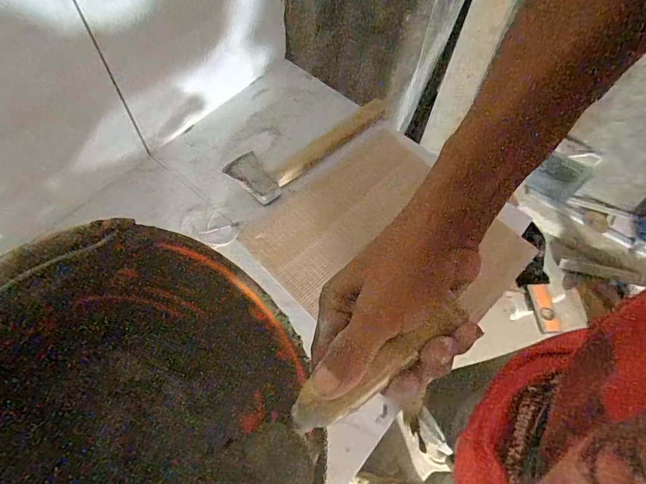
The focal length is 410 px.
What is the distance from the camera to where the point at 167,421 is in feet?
1.001

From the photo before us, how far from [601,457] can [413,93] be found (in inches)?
58.22

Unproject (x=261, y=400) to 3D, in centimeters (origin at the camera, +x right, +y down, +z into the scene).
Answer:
(-5.4, 13.9, 35.9)

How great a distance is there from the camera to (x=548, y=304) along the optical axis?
143.5cm

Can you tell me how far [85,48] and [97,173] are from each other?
0.167 m

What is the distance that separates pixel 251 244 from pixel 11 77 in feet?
1.026

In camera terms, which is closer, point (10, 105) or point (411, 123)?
point (10, 105)

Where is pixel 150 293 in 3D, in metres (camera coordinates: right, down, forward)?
(-0.143, 0.043, 0.342)

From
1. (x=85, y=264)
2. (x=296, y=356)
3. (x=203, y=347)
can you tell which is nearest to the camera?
(x=85, y=264)

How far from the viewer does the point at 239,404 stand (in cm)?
34.8

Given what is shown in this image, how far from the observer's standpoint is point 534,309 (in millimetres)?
1321

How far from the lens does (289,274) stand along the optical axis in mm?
530

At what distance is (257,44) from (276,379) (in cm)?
52.5

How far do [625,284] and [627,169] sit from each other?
393 mm

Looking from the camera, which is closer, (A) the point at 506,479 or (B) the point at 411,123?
(A) the point at 506,479

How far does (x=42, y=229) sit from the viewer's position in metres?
0.524

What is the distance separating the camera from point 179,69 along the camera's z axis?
577mm

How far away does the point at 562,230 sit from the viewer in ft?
5.016

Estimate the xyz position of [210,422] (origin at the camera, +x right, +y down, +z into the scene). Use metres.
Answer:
(-0.089, 0.143, 0.324)

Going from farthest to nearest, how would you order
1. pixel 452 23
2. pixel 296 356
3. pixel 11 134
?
pixel 452 23, pixel 11 134, pixel 296 356

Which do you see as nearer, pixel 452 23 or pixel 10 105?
pixel 10 105

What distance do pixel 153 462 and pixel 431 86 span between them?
153.1cm

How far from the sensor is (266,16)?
0.631m
